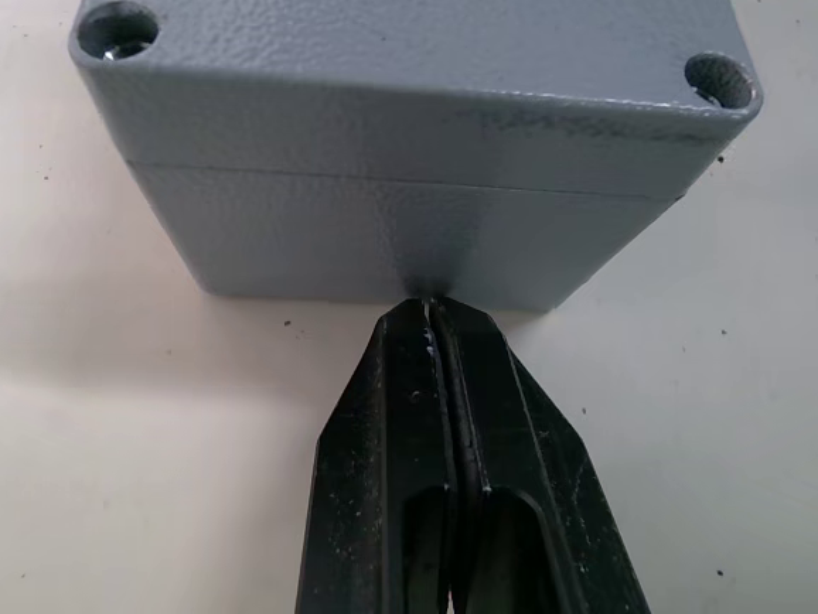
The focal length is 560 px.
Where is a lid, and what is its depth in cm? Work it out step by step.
Pixel: (415, 20)
Endpoints: (77, 30), (750, 71)
Span in the image = √((750 - 77)² + (71 - 30)²) = 674 px
Real span ≈ 7.0 cm
Depth = focal length × real span / span in the image = 560 × 7.0 / 674 = 5.8 cm
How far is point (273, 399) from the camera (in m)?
0.10
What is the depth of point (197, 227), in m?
0.07
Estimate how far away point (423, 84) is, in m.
0.05
